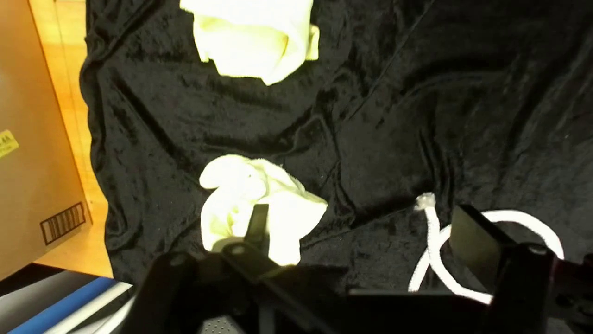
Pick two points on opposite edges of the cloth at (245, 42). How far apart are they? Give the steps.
Physical size ≈ 15.6 cm
Opposite edges: (195, 42), (318, 42)
Size in the image = 318 - 195 = 123 px
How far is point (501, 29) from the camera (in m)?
0.37
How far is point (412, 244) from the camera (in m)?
0.47
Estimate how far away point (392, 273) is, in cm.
48.8
